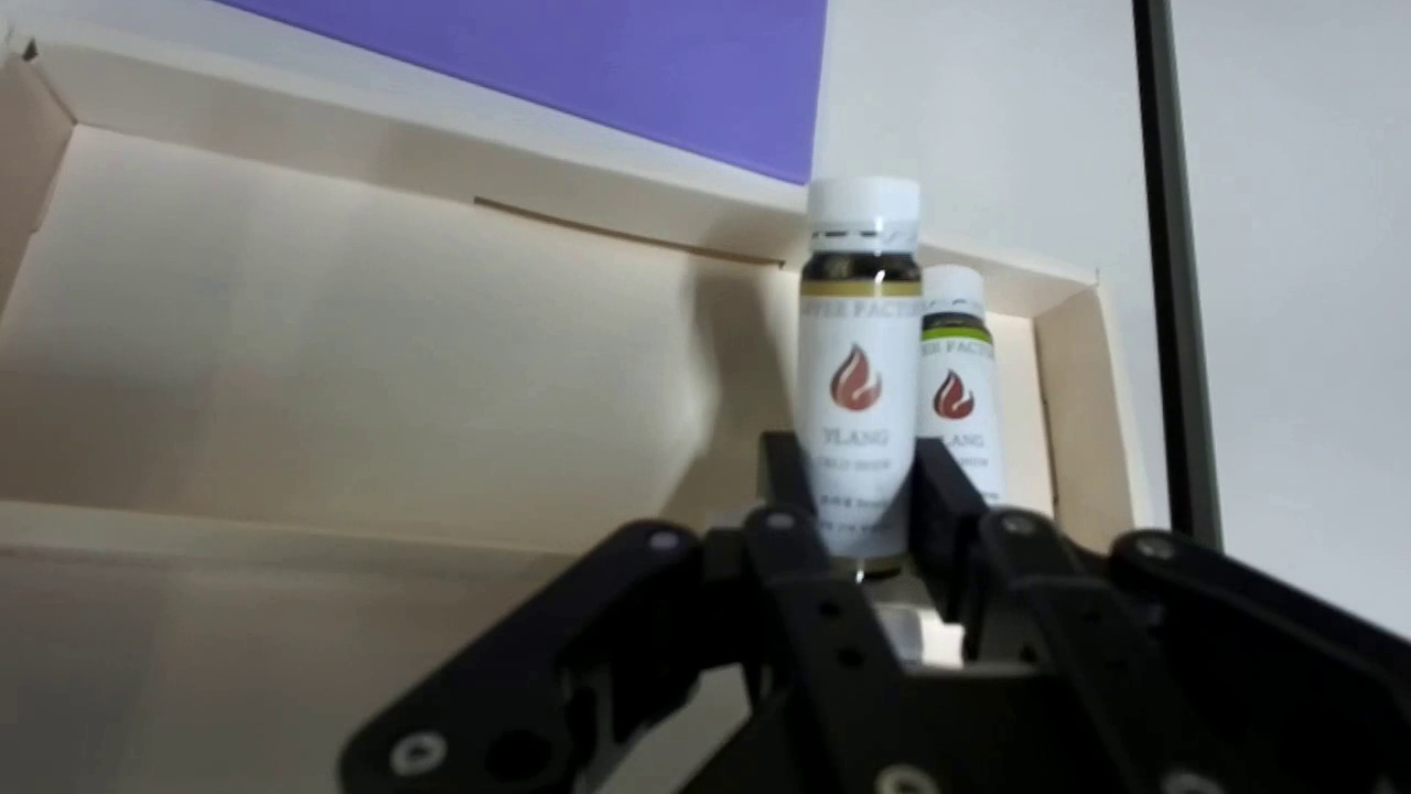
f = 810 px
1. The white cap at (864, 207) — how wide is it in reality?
around 1.3cm
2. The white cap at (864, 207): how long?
around 2.1cm
